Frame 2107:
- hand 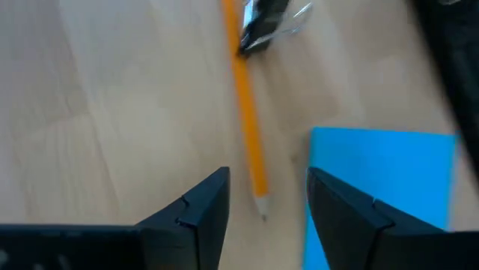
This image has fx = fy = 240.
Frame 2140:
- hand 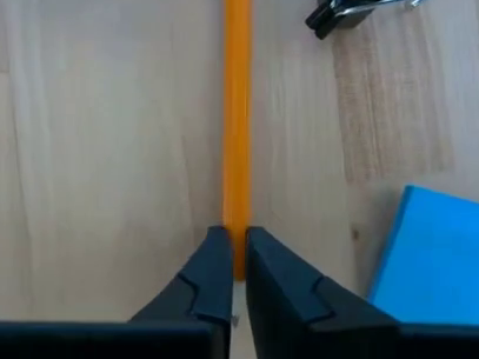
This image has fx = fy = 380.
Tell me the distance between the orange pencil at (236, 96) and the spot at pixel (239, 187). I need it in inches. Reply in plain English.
My estimate is 1 in.

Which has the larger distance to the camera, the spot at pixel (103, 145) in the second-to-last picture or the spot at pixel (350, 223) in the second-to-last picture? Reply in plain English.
My answer is the spot at pixel (103, 145) in the second-to-last picture.

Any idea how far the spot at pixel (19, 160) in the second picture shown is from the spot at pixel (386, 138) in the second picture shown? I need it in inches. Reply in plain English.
My estimate is 4 in.

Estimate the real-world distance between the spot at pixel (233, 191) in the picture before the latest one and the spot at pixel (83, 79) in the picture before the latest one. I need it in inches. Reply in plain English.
Around 4 in.

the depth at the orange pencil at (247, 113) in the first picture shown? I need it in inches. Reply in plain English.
Close to 5 in.

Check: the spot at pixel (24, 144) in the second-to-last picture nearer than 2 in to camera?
No

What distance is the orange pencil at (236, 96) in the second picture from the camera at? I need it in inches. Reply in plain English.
The camera is 4 in from the orange pencil at (236, 96) in the second picture.

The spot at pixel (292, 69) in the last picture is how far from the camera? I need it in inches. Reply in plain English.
I'd estimate 4 in.

